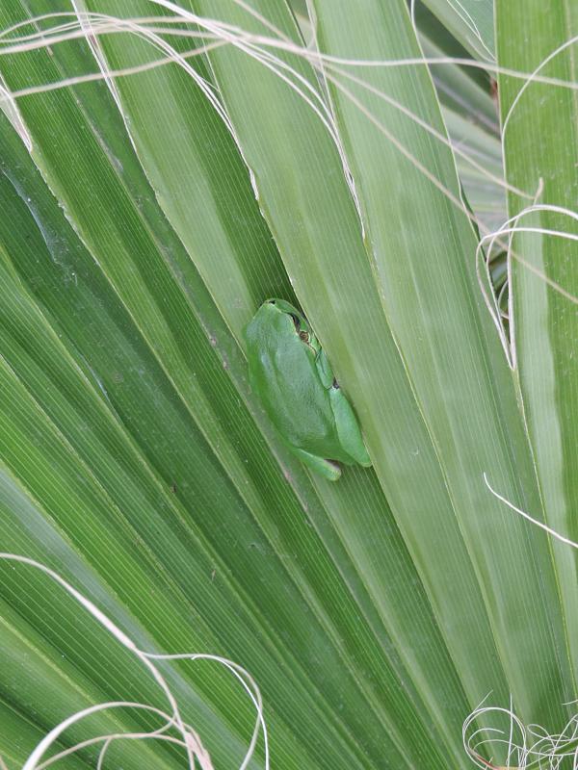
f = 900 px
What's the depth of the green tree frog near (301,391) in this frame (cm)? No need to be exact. 22 centimeters
